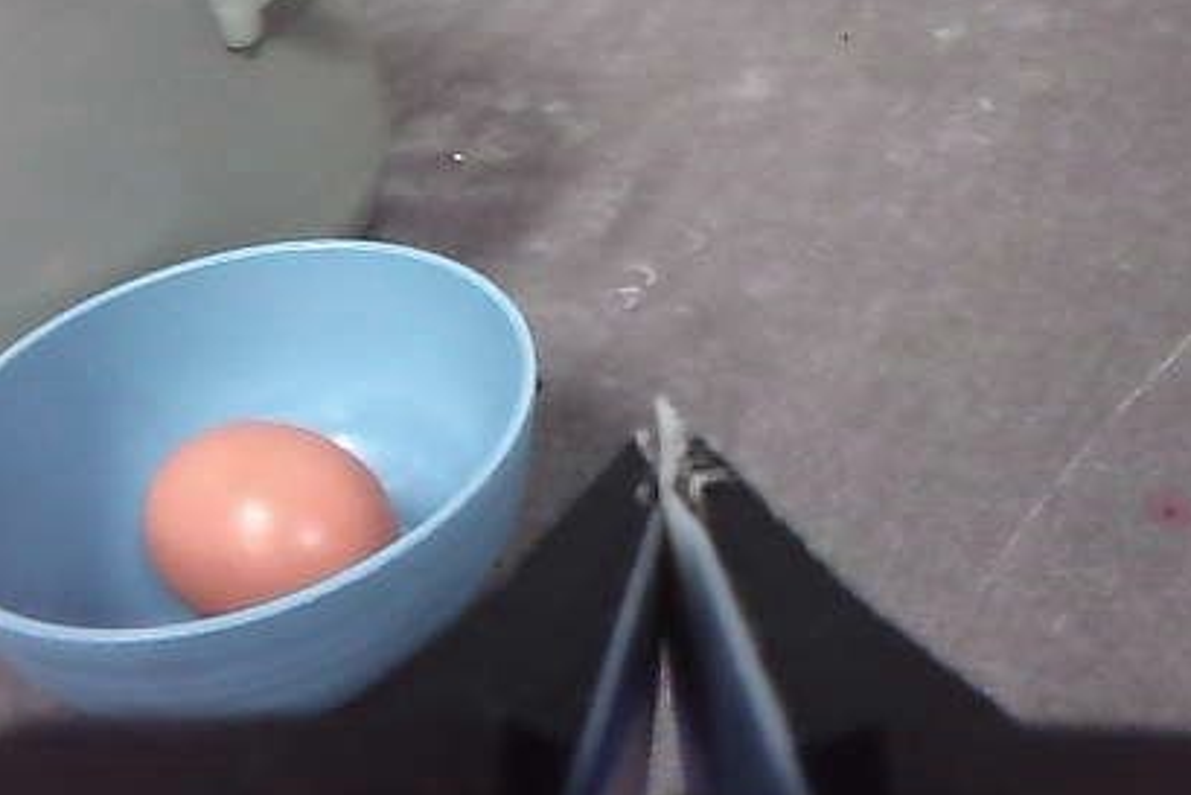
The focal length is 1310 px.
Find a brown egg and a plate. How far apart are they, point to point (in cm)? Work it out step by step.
Brown egg: pixel (263, 513), depth ≈ 26.5 cm
Plate: pixel (342, 350), depth ≈ 31.8 cm
Gap in the image plane ≈ 2.7 cm
Depth gap = 31.8 − 26.5 = 5.3 cm
Distance = √(gap in the image plane² + depth gap²) = √(2.7² + 5.3²) = 5.9 cm
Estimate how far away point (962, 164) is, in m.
0.441
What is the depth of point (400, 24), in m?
0.584
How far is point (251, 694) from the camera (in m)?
0.227
